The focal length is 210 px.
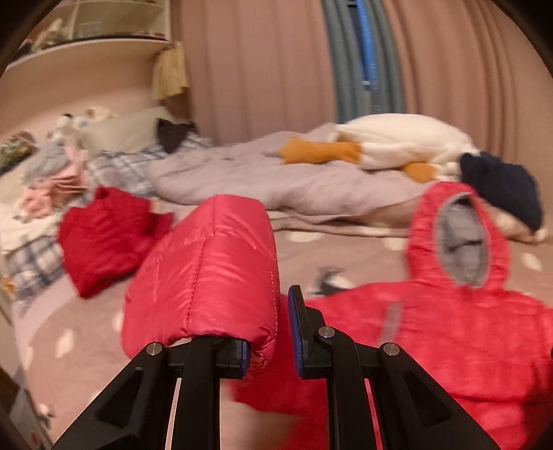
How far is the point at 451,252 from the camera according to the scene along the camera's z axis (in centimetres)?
29.0

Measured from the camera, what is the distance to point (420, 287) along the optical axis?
250mm

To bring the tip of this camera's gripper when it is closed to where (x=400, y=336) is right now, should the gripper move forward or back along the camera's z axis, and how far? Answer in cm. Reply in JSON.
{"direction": "forward", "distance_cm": 6.5}

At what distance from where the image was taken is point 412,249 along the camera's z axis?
324 millimetres

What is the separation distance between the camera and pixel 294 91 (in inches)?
41.97

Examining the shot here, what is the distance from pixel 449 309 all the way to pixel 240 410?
287 mm

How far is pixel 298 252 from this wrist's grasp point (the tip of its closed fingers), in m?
0.27

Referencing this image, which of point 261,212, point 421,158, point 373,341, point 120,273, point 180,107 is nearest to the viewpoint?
point 261,212

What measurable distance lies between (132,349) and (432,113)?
1.43 m

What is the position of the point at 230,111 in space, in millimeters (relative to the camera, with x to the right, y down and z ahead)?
(-310, -855, 1239)

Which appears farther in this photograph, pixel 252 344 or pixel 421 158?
pixel 421 158

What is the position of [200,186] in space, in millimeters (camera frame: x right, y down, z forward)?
(-248, -168, 658)

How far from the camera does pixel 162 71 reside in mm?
1023

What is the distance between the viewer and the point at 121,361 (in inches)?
8.51

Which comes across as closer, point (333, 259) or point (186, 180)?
point (333, 259)

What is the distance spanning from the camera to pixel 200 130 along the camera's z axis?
135.6 cm

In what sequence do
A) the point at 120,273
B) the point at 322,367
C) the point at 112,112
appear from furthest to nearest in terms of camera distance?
the point at 112,112
the point at 120,273
the point at 322,367

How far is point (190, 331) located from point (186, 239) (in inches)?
2.81

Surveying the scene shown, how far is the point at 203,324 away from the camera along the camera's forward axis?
7.6cm

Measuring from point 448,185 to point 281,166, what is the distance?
0.54 m

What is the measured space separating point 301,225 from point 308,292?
181 mm

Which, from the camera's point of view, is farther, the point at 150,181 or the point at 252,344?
the point at 150,181

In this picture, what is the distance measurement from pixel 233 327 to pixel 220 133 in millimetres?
1524

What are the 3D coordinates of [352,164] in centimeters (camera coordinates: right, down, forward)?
(21.5, -20.7, 55.2)

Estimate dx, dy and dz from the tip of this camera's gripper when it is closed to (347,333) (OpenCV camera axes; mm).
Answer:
(80, 71, 83)

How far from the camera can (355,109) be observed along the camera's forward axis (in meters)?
0.98

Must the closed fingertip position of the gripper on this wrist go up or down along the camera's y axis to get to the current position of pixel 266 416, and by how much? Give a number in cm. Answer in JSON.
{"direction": "down", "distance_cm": 14.9}
